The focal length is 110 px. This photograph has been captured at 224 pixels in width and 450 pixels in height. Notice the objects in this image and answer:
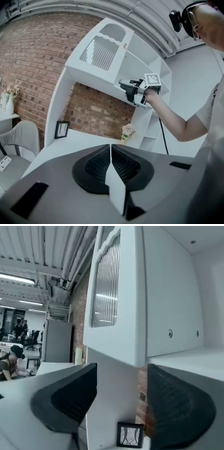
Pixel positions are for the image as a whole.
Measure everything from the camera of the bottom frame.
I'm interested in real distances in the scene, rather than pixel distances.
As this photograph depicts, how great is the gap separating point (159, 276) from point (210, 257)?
0.245 meters

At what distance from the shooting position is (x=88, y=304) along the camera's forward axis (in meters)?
0.379

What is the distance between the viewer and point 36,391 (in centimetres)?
5.6

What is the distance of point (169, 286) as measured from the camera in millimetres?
178

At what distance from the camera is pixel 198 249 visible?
0.220m

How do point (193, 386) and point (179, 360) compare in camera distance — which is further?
point (179, 360)

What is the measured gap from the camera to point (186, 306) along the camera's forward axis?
210 mm

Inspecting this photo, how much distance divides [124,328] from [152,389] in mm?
94

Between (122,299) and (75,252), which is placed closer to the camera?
(122,299)

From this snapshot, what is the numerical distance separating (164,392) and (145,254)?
194mm

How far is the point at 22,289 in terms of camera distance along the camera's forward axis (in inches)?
125.94

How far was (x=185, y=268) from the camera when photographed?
0.220m

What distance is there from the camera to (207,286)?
0.777 ft

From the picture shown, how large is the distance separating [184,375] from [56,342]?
243.6 cm

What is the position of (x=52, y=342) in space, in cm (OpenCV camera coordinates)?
(-118.0, 11.7, 217.5)

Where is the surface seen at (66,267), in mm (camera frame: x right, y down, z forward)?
(-894, -1293, 1801)

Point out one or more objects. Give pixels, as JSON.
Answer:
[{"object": "door", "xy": [118, 271]}]

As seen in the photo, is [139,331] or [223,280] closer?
[139,331]
